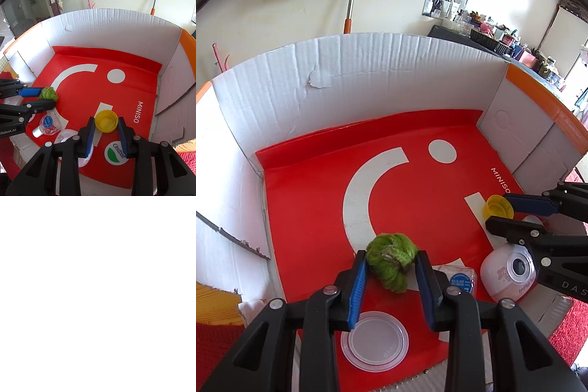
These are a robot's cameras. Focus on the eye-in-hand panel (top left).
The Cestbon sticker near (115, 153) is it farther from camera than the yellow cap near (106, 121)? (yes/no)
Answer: No.
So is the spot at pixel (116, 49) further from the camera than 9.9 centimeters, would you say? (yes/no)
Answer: Yes.
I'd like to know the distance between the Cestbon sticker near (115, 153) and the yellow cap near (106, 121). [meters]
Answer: 0.045 meters.
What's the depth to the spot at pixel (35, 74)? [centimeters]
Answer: 18.9 centimeters.
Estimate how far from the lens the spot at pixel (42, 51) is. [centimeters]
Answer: 18.2 centimeters.
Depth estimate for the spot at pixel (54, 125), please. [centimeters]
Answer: 11.9 centimeters.
